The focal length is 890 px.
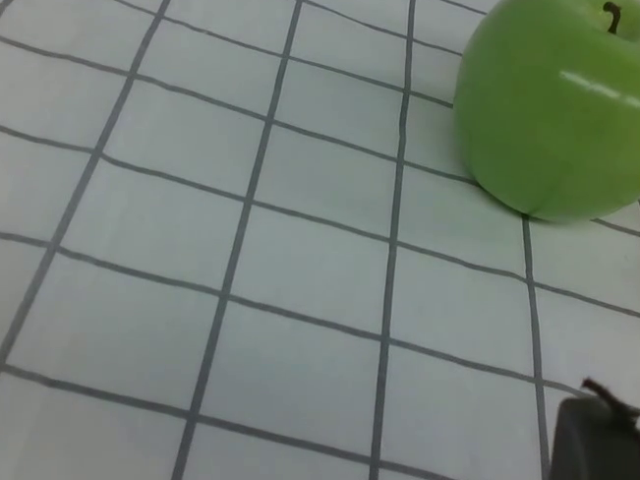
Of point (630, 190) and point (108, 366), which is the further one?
point (630, 190)

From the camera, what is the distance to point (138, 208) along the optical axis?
26.0 centimetres

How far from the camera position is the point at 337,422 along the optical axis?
230mm

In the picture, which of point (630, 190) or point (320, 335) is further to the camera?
point (630, 190)

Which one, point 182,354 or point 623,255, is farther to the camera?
point 623,255

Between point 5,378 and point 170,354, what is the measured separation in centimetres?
4.0

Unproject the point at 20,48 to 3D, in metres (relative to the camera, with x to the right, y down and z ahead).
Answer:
(-0.097, -0.062, 0.291)

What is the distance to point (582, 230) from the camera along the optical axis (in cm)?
31.3

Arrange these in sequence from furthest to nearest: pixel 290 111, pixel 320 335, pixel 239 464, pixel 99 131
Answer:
pixel 290 111
pixel 99 131
pixel 320 335
pixel 239 464

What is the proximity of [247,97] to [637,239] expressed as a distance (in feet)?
0.486

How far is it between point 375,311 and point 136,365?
0.237 feet

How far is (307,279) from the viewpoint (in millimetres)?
260

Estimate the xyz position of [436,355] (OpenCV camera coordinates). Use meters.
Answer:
(0.033, 0.033, 0.255)

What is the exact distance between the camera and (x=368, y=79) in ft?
1.102

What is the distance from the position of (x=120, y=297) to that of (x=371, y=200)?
0.093 meters

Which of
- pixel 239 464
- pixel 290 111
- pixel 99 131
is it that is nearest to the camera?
pixel 239 464

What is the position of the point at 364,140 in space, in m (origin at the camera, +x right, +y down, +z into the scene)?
(0.016, -0.035, 0.311)

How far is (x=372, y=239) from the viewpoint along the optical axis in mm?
279

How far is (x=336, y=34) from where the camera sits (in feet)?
1.144

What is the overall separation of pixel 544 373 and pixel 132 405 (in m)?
0.121

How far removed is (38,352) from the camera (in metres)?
0.220

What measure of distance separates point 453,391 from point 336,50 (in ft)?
0.498

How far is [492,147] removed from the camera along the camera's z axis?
28.8 cm
